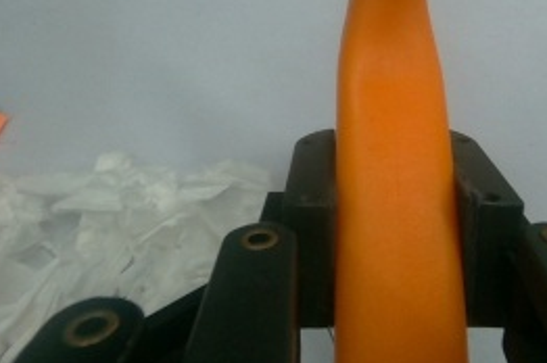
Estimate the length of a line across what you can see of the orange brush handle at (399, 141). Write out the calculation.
Actual size: about 2.1 cm
Edges: (339, 141), (447, 141)
Size in pixels = 447 - 339 = 108 px
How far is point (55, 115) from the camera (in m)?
0.23
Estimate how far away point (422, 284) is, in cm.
7.5
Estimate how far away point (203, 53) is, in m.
0.25
